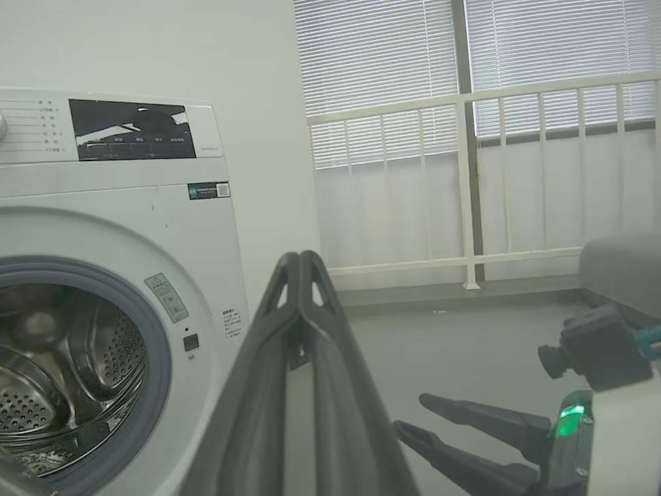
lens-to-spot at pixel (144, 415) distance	0.5 metres
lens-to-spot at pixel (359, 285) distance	2.1 metres
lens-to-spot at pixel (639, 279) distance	1.3 metres
